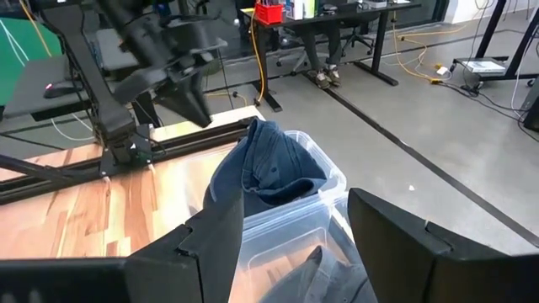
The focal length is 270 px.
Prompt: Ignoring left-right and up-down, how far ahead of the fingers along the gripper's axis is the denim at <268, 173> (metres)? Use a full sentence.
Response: The denim at <268, 173> lies ahead of the gripper tips, along the gripper axis, by 0.302 m.

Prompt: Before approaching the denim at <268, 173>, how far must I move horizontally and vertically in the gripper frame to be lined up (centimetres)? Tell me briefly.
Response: Move 2.1 cm to the left and 13.1 cm down.

